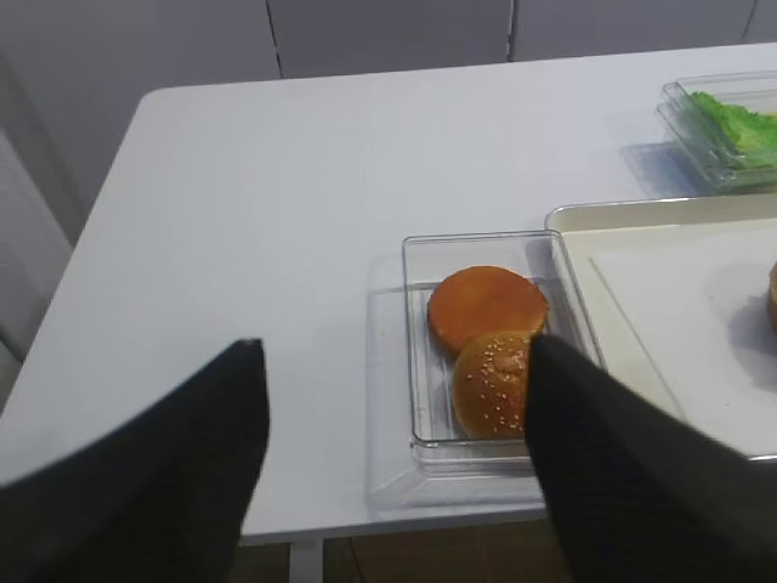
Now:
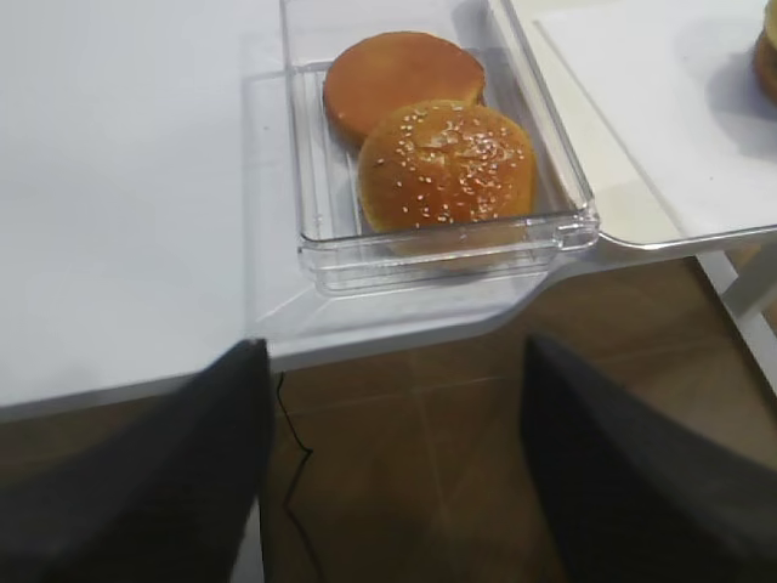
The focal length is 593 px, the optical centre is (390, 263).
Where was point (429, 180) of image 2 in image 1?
[504, 396]
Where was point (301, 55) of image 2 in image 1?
[411, 276]
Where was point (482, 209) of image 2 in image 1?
hidden
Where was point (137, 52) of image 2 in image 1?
[293, 267]
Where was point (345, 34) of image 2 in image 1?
[443, 261]
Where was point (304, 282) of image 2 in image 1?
[408, 463]
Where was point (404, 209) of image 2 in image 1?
[486, 416]
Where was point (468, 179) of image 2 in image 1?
hidden
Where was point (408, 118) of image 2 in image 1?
[490, 346]
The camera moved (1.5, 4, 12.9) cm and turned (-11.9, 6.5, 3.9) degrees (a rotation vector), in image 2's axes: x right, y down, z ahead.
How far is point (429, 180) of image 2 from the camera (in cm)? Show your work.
In image 1: (504, 396)
Lens distortion: small
Without the rotation = (504, 396) rotated by (11.9, -6.5, -3.9) degrees = (438, 264)
Disparity in y = 264 - 180 = 84 px
Pixels from centre = 264 - 263 = 1 px
Depth = (focal length * move down - pixels from centre * move ahead) / disparity = (593 * 4 - 1 * 12.9) / 84 = (2372 - 12.9) / 84 = 2359.1 / 84 = 28.1 cm
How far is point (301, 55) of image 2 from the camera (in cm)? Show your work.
In image 1: (411, 276)
Lens distortion: small
Without the rotation = (411, 276) rotated by (11.9, -6.5, -3.9) degrees = (340, 152)
Disparity in y = 152 - 55 = 97 px
Pixels from centre = 152 - 263 = -111 px
Depth = (focal length * move down - pixels from centre * move ahead) / disparity = (593 * 4 - (-111) * 12.9) / 97 = (2372 - (-1431.9)) / 97 = 3803.9 / 97 = 39.2 cm
